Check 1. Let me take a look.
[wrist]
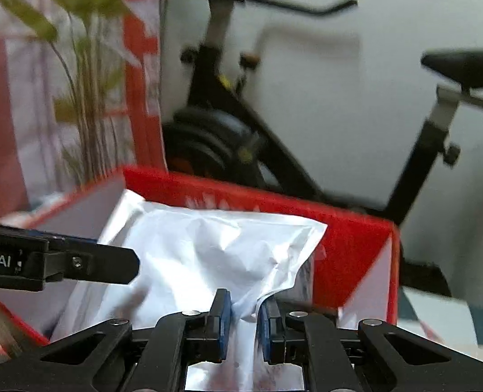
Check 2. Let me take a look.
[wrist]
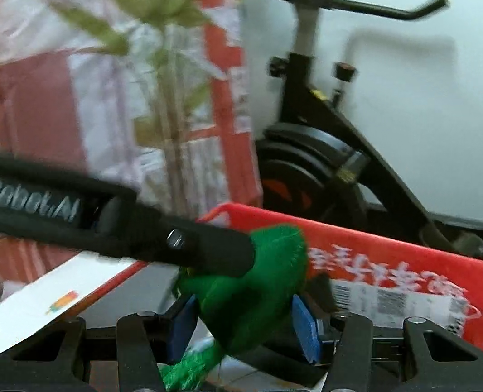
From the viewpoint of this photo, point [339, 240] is 26.3 cm away.
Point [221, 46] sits 65.9 cm from the camera.
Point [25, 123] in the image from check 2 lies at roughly 39.4 cm from the camera.
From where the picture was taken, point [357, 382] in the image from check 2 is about 5.9 cm away.
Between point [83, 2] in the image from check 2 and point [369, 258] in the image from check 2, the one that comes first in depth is point [369, 258] in the image from check 2.
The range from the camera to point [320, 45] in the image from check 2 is 100.3 cm.
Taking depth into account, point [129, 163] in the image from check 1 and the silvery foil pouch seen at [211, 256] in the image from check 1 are 66.9 cm apart.
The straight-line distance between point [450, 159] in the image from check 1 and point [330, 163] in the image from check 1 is 46.9 cm.
